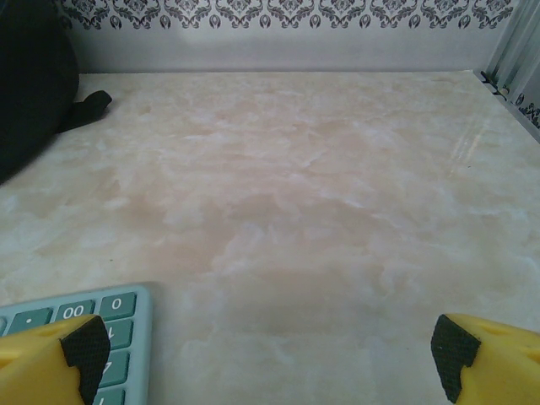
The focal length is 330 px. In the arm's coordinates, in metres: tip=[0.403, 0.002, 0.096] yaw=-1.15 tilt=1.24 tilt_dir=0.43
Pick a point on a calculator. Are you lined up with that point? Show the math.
Calculator: pixel (118, 332)
Going straight down, the gripper lands: below the image
Error right in the image ≈ -0.076 m
Error up in the image ≈ 0.030 m
Image right, in the arm's axes = (cos(yaw), sin(yaw)) = (cos(-1.15), sin(-1.15)) = (0.408, -0.913)
Image up, in the arm's axes = (-sin(yaw), cos(yaw)) = (0.913, 0.408)
Move = error right × image right + error up × image up = -0.076 × (0.408, -0.913) + 0.030 × (0.913, 0.408) = (-0.004, 0.082) m
New position = tip + move = (0.403, 0.002) + (-0.004, 0.082) = (0.399, 0.084) m
Distance to move = √((-0.004)² + 0.082²) = 0.082 m
Lined up (within 0.02 m)? 0.082 ≥ 0.02, so no
